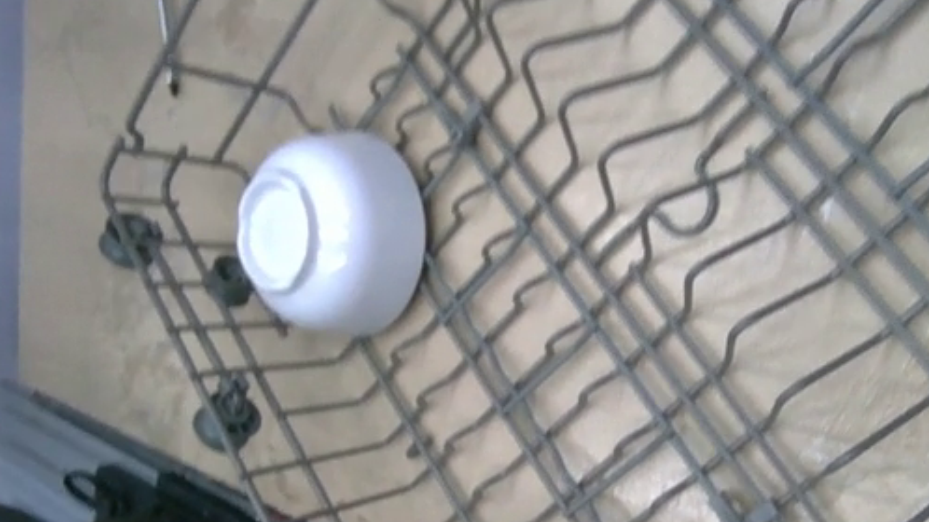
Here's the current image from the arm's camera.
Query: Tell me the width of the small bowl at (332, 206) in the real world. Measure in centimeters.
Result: 10.0 cm
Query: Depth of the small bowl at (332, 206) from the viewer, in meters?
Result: 0.388 m
